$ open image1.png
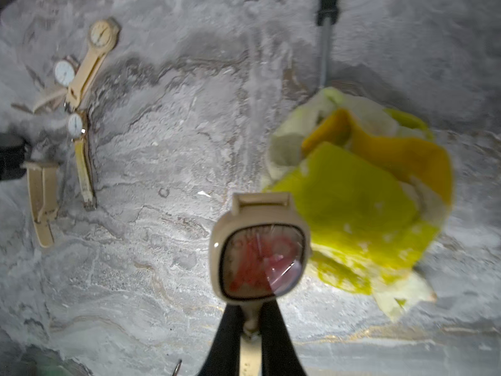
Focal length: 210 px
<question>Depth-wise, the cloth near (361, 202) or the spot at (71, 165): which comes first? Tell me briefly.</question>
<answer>the cloth near (361, 202)</answer>
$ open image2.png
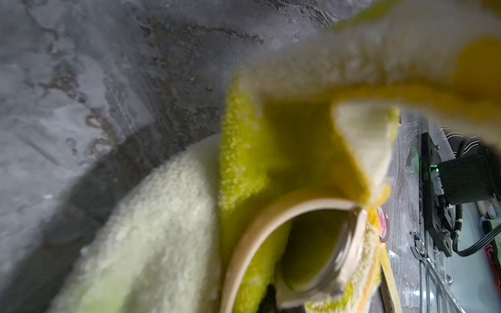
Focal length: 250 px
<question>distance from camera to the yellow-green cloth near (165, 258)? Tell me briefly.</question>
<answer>The yellow-green cloth near (165, 258) sits about 72 mm away.</answer>
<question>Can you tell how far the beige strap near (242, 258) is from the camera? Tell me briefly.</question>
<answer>That's 70 mm.</answer>
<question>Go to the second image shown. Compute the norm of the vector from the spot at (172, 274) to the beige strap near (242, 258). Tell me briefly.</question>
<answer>They're about 19 mm apart.</answer>
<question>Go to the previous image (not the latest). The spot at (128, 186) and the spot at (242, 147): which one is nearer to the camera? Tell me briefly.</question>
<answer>The spot at (242, 147) is closer.</answer>
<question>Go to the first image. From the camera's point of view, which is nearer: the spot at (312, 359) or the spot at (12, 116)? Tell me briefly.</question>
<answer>The spot at (312, 359), I think.</answer>
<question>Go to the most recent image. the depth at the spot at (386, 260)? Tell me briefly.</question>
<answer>It's roughly 181 mm from the lens.</answer>
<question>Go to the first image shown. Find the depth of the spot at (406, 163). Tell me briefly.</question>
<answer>Maybe 125 mm.</answer>
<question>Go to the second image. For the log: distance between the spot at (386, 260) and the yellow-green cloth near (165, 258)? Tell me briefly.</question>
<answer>roughly 178 mm</answer>
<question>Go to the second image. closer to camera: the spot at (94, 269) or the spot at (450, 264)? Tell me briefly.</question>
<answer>the spot at (94, 269)</answer>
